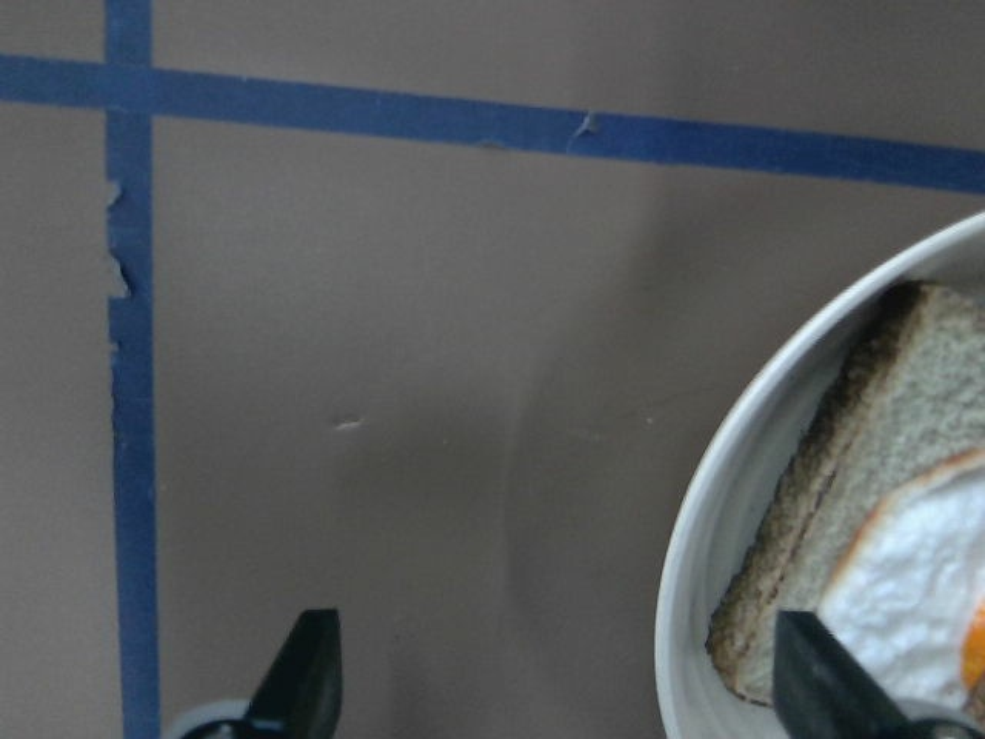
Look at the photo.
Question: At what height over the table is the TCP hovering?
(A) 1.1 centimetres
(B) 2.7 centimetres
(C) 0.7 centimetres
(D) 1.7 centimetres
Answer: (B)

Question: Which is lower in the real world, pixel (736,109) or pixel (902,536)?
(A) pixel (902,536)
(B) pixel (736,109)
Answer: (B)

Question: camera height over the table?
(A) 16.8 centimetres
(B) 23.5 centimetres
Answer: (A)

